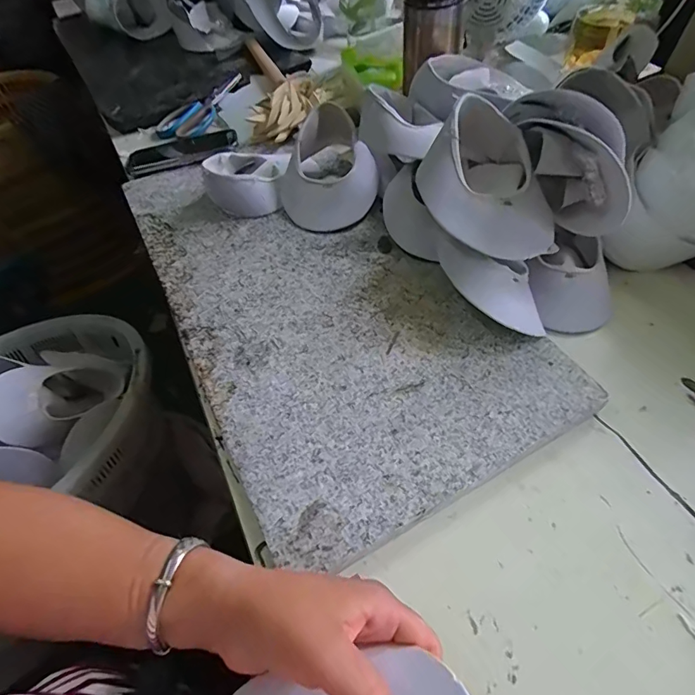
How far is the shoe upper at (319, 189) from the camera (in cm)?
54.5
